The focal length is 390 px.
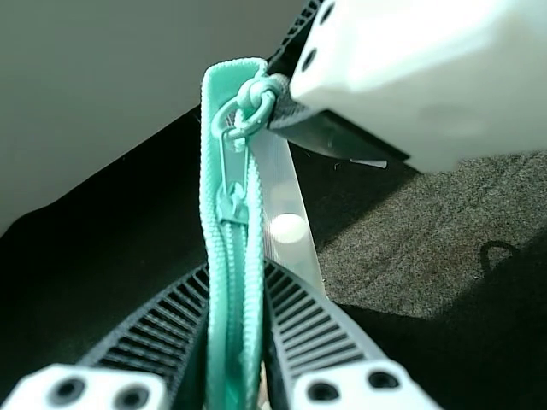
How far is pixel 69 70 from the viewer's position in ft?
1.249

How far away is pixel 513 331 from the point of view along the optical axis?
27.5cm

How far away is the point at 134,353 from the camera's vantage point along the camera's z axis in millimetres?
88

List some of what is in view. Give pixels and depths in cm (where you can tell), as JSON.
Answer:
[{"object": "teal ring", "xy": [244, 107]}, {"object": "slider", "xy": [231, 205], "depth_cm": 12.6}]

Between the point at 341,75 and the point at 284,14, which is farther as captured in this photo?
the point at 284,14

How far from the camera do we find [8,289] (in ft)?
1.351

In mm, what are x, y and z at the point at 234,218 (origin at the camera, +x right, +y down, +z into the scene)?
(-13, 4, 123)

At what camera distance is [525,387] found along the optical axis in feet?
0.837

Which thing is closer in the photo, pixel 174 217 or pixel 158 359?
pixel 158 359

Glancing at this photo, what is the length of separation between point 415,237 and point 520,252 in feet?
0.252

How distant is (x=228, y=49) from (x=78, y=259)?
11.09 inches

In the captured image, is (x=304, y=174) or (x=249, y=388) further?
(x=304, y=174)

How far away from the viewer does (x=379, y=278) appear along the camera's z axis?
12.49 inches

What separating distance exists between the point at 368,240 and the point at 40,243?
358mm

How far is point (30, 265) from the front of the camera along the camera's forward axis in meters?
0.422

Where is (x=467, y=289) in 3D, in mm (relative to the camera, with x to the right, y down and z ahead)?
(148, 65, 297)

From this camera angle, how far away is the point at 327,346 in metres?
0.090

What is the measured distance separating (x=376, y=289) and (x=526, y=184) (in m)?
0.154
